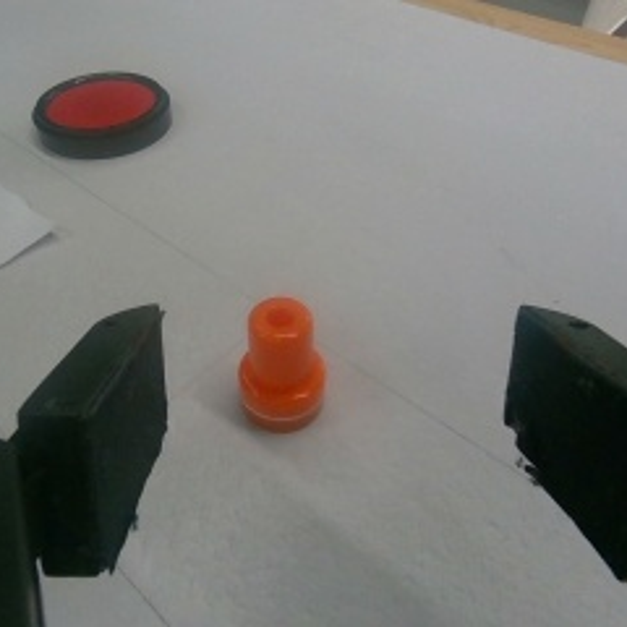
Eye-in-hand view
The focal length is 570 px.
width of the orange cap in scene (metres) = 0.025
